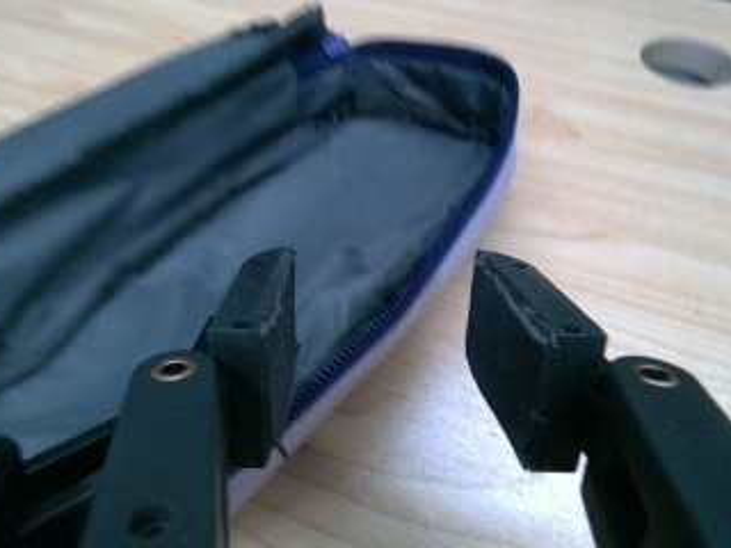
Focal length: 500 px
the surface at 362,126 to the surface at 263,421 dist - 194mm
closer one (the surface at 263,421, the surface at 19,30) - The surface at 263,421
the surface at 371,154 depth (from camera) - 232mm
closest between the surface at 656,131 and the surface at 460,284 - The surface at 460,284
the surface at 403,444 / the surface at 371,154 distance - 134mm
